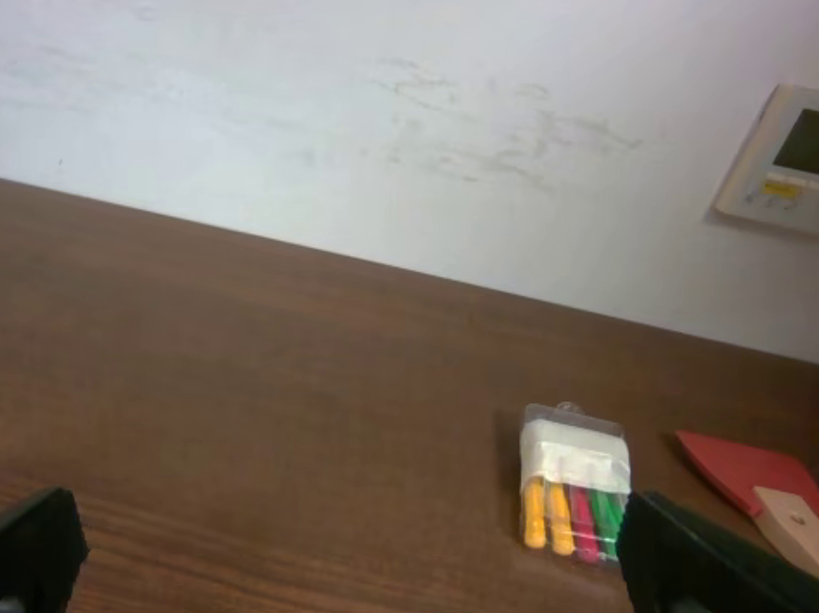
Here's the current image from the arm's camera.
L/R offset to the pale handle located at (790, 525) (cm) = right 28.7
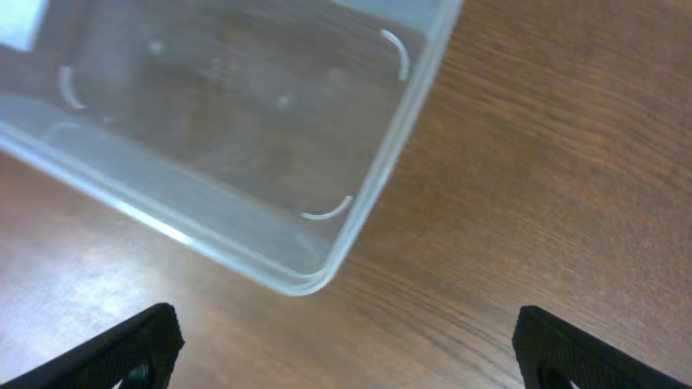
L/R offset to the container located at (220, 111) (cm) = left 9.9
